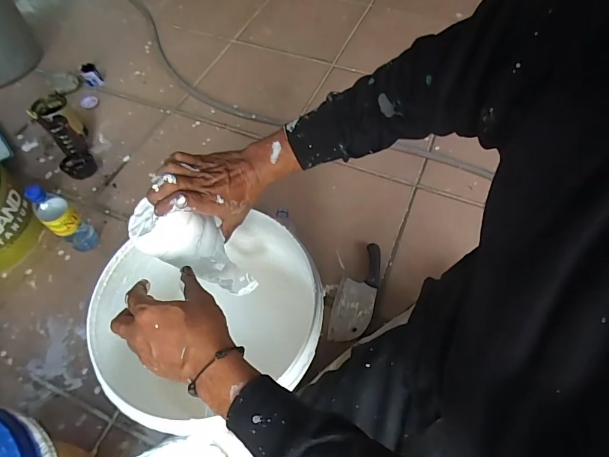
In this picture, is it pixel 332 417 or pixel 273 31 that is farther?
pixel 273 31

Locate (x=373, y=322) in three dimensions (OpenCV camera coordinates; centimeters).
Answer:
(15.3, 20.8, 83.6)

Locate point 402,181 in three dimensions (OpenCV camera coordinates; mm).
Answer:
(267, -128, 1025)

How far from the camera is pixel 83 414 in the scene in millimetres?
757

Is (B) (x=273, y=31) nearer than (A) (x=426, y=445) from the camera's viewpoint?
No

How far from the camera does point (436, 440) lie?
44.1 centimetres

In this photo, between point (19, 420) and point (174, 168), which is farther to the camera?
point (19, 420)

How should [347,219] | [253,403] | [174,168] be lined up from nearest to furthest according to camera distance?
[253,403]
[174,168]
[347,219]

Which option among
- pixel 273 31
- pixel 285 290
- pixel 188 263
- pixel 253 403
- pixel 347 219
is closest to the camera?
pixel 253 403

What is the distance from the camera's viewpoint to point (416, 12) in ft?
4.42

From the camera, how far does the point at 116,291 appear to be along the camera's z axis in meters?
0.55

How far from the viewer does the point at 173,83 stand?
124.5 cm

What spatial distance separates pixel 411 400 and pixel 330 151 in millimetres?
334

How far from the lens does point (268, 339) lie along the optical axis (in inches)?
26.40

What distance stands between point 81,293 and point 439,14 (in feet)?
4.73

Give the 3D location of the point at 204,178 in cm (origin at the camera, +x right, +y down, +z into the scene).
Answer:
(-12.2, -6.2, 46.4)

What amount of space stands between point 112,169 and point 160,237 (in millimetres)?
739

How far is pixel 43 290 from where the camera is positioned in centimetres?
89.8

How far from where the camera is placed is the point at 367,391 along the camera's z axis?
0.51m

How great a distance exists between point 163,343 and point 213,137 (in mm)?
880

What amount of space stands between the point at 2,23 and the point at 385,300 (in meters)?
1.43

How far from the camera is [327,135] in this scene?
0.47 meters

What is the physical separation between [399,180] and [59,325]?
898 mm
